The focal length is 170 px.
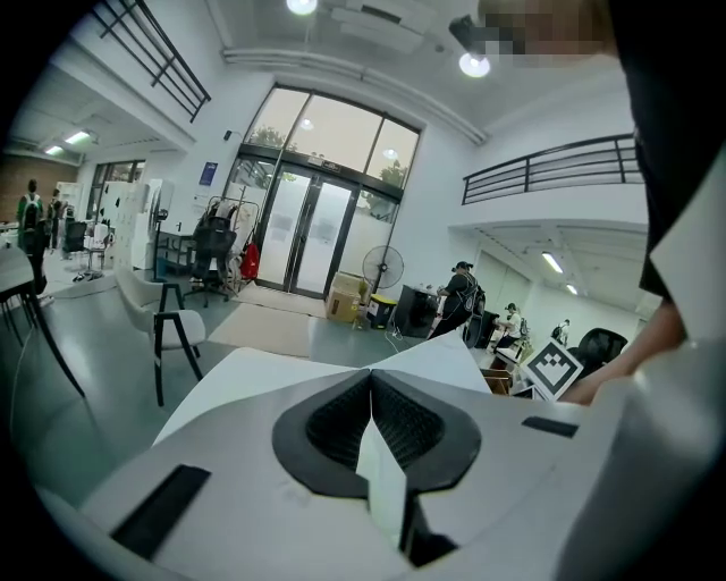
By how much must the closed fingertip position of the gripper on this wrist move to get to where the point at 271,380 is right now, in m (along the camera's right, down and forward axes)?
(-0.241, 0.172, 0.245)

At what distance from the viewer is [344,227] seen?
3228 mm

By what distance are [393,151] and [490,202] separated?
2.268 m

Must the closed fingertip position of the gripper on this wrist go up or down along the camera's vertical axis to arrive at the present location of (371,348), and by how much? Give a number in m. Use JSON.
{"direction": "down", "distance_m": 0.753}

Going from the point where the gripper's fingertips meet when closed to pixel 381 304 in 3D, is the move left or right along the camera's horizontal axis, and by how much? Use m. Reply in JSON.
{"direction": "right", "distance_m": 0.220}

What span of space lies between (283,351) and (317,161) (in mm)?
3282

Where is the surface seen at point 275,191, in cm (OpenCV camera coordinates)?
(-174.9, -183.3, 276.0)

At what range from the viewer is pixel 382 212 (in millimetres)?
3357

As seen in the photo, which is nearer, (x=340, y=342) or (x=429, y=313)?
(x=340, y=342)

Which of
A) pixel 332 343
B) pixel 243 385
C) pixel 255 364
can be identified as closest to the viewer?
pixel 243 385

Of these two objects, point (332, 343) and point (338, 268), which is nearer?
point (332, 343)

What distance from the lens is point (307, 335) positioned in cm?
201.7

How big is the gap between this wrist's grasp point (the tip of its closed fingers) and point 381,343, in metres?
2.465

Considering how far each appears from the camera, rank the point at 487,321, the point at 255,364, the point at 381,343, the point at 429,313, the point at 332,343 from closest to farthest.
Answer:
the point at 255,364 < the point at 332,343 < the point at 381,343 < the point at 429,313 < the point at 487,321

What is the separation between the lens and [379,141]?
3.002 meters

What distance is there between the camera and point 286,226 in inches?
116.60

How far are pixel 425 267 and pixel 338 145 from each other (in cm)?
311.0

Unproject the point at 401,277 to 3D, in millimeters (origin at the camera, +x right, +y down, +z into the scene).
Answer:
(684, -220, 3485)

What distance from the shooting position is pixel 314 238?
3.150 meters

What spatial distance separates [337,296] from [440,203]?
9.617 ft

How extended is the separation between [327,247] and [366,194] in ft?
4.406

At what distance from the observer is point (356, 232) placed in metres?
3.314

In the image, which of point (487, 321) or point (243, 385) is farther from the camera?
point (487, 321)

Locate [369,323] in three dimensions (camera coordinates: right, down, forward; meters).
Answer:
(0.025, 0.599, 2.823)

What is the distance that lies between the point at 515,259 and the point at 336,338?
5.550 metres

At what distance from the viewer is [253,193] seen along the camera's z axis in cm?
266.5

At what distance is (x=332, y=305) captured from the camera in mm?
2686
